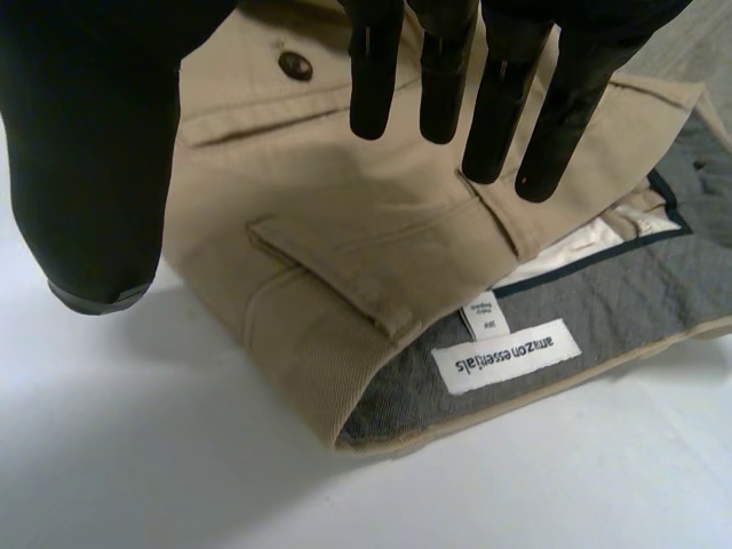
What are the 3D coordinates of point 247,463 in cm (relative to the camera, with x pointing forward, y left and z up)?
(11.4, 2.9, -4.9)

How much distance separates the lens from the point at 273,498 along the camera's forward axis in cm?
11.1

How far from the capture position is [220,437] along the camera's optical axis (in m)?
0.116

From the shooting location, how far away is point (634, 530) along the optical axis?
0.156 m

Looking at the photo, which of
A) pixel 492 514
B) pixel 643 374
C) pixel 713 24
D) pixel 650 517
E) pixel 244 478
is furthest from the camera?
pixel 713 24

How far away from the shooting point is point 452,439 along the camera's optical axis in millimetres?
145

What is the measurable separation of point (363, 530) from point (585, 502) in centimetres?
8.6

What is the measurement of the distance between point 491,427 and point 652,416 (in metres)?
0.101

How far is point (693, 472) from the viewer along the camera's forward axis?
191mm

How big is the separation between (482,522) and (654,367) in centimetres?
15.5

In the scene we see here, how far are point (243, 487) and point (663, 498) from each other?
6.38 inches

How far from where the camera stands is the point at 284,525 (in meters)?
0.108

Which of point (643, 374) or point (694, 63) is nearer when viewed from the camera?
point (643, 374)

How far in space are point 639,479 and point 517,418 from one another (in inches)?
2.34

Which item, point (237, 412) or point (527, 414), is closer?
point (237, 412)

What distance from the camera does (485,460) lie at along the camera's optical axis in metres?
0.145

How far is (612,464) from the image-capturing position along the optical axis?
170 millimetres

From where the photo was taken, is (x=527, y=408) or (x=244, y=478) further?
(x=527, y=408)

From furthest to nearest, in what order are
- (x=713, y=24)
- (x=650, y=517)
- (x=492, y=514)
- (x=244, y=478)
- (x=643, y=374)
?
(x=713, y=24), (x=643, y=374), (x=650, y=517), (x=492, y=514), (x=244, y=478)

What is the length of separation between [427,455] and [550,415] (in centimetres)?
6.3

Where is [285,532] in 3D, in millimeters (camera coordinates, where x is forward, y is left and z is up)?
(108, 18, -63)

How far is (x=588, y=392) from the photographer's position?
0.629 ft

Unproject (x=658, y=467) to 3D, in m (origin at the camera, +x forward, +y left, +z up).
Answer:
(0.182, -0.121, -0.080)
